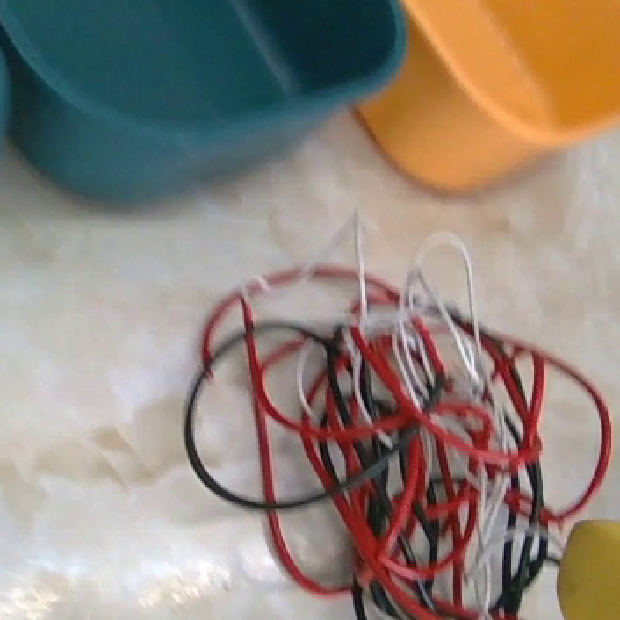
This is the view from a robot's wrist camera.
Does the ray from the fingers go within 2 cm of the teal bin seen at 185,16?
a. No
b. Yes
a.

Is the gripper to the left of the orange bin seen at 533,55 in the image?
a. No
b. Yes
b.

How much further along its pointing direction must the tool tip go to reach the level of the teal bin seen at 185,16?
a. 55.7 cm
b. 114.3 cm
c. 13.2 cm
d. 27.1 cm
d.

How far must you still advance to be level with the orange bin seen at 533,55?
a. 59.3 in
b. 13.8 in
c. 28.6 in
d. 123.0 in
b.

